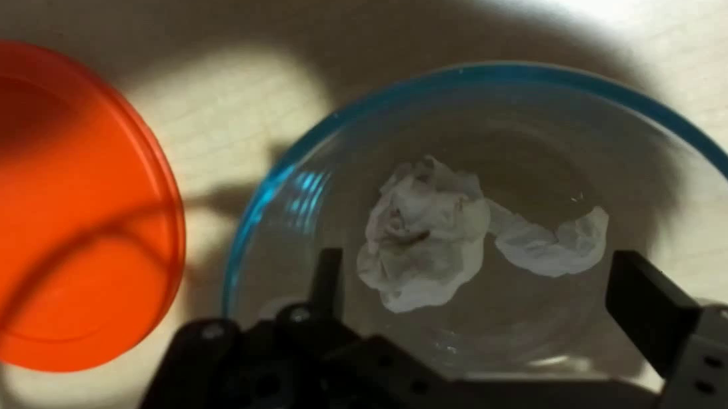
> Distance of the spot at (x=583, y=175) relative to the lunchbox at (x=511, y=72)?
8.6 cm
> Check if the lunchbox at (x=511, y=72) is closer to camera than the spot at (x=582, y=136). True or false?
True
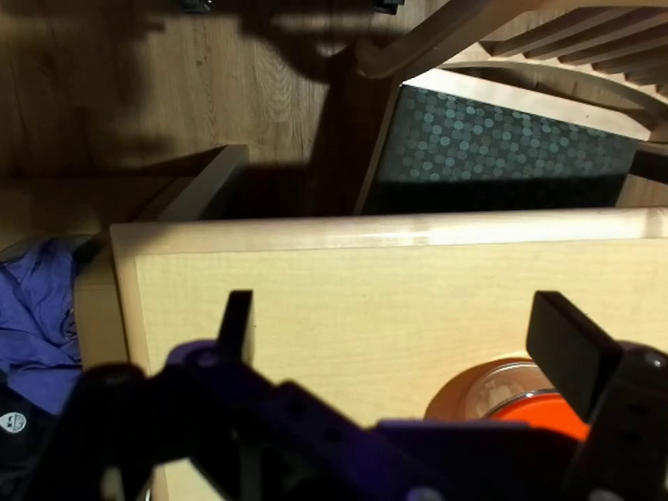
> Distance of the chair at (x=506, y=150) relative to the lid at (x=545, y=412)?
44.1 cm
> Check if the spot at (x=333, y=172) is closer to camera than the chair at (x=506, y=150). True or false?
False
